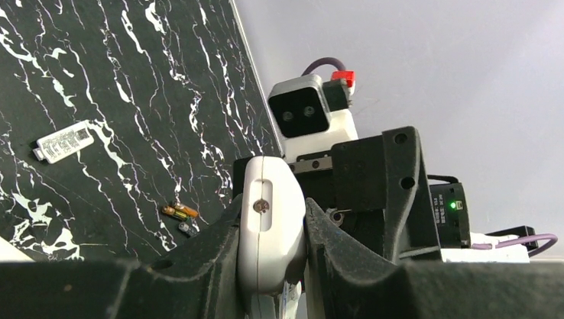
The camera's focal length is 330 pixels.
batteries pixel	(179, 211)
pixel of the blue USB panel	not in frame
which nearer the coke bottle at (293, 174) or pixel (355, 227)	can't see any coke bottle
